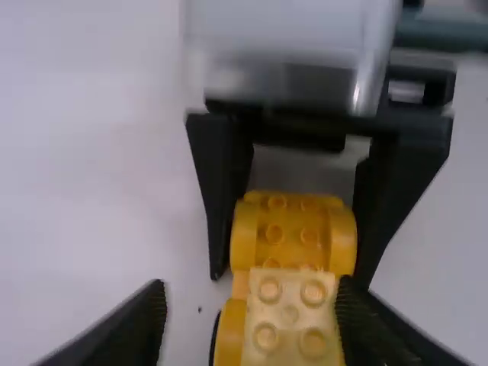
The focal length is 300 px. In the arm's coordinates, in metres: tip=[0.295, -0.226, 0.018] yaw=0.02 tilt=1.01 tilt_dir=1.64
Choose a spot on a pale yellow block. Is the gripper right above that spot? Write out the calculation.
Pale yellow block: pixel (290, 314)
Spot straight below the gripper: (255, 302)
Gap right in the image ≈ 0.013 m
Gap up in the image ≈ -0.004 m
Image right, in the arm's axes = (cos(yaw), sin(yaw)) = (cos(0.02), sin(0.02)) = (1.000, 0.020)
Image up, in the arm's axes = (-sin(yaw), cos(yaw)) = (-0.020, 1.000)
Move = gap right · image right + gap up · image up = 0.013 · (1.000, 0.020) + (-0.004) · (-0.020, 1.000) = (0.013, -0.004) m
Target = tip + move = (0.295, -0.226) + (0.013, -0.004) = (0.308, -0.230) m
Distance to move = √(0.013² + (-0.004)²) = 0.014 m
Lined up (within 0.02 m)? 0.014 < 0.02, so yes
